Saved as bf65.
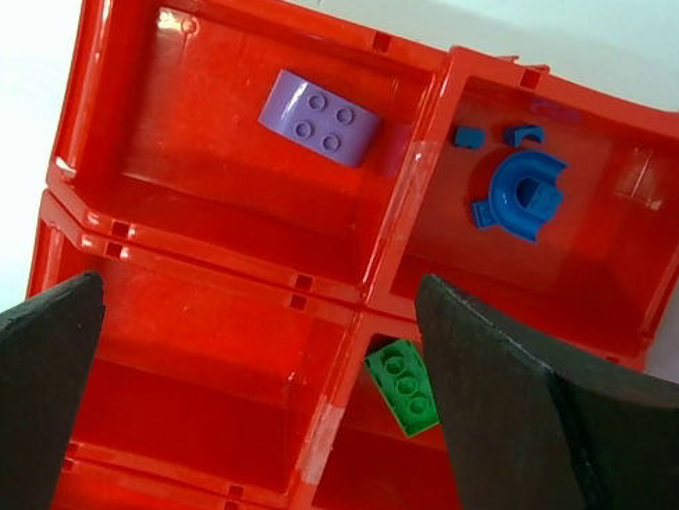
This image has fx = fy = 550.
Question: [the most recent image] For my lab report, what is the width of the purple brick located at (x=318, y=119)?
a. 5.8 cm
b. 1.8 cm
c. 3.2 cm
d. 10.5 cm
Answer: c

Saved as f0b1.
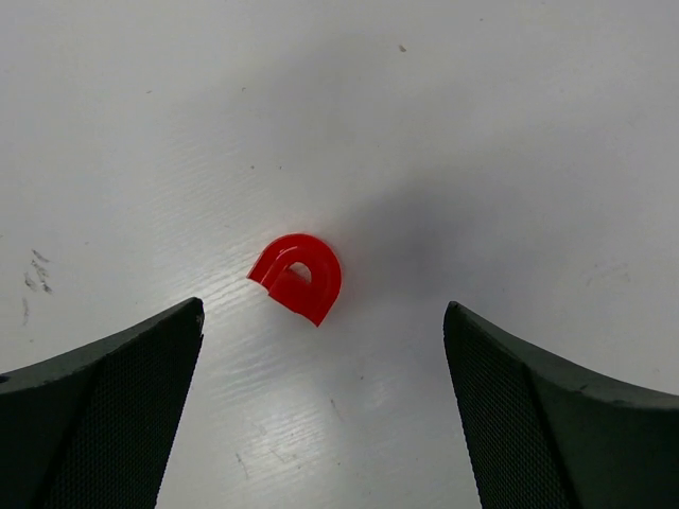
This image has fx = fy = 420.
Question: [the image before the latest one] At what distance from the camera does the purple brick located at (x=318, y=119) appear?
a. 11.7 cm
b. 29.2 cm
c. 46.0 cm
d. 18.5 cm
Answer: b

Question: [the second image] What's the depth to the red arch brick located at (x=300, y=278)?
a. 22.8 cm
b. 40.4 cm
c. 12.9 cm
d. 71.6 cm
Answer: a

